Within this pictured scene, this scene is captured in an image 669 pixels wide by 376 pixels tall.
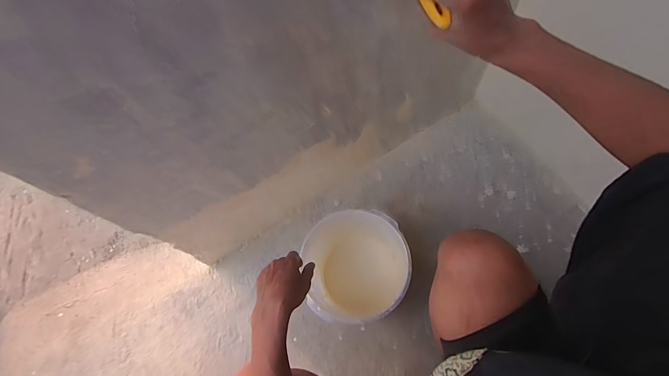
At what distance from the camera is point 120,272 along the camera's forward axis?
3.103 ft

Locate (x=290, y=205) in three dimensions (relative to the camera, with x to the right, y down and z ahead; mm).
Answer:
(-118, 47, 862)

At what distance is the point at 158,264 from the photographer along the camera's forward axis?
0.922 metres

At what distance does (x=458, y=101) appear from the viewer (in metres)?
0.904

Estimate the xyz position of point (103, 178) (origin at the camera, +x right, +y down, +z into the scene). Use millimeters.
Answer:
(-309, -12, 428)

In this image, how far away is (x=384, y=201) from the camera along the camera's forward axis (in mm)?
863

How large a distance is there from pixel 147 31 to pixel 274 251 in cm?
62.2

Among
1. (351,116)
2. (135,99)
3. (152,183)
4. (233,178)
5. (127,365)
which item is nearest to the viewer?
(135,99)

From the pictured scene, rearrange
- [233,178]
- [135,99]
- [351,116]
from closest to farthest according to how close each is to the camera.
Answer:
[135,99] < [233,178] < [351,116]

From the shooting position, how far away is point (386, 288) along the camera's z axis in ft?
2.462

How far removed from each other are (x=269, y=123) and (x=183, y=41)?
19.7 centimetres

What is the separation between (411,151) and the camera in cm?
89.4

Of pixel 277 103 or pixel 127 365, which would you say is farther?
pixel 127 365

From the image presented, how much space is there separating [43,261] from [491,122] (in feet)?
4.660

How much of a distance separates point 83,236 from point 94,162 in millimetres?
817

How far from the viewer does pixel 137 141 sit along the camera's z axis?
1.335 ft

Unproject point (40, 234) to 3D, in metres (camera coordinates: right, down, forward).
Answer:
(-0.954, 0.153, 1.042)

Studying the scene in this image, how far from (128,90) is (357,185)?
61.5cm

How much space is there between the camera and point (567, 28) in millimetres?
634

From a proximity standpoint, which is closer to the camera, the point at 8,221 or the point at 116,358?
the point at 116,358

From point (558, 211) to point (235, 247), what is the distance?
2.650 feet

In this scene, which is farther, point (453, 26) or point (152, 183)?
point (152, 183)

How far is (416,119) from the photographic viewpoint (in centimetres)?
91.5
